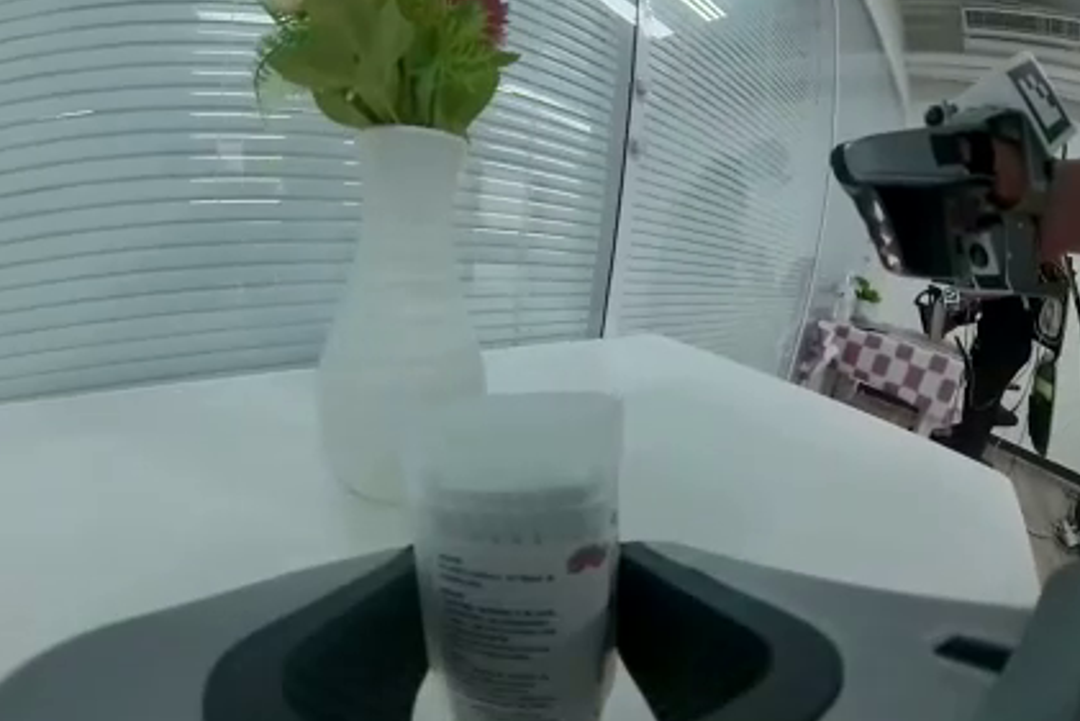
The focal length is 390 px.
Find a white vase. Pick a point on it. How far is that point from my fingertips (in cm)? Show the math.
Where the fingertips would meet: at (553, 546), depth ≈ 11.0 cm
White vase: at (401, 352), depth ≈ 18.0 cm
Ahead = object depth - fingertip depth = 18.0 - 11.0 = 7.0 cm
Right of the fingertips ≈ -6.8 cm
Down from the fingertips ≈ -6.1 cm
Total distance = √(ahead² + right² + down²) = √(7.0² + (-6.8)² + (-6.1)²) = 11.5 cm
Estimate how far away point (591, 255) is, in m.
0.607
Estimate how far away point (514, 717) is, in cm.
7.2
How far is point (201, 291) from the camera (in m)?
0.320
